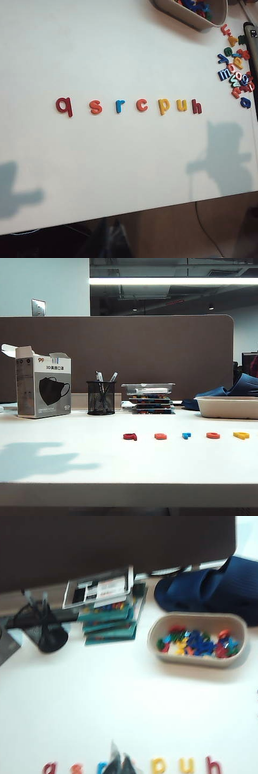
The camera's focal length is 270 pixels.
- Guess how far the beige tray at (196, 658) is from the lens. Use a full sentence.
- The beige tray at (196, 658) appears at a camera distance of 19.4 inches.
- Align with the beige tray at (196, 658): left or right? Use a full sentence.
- The beige tray at (196, 658) is positioned to the gripper's right.
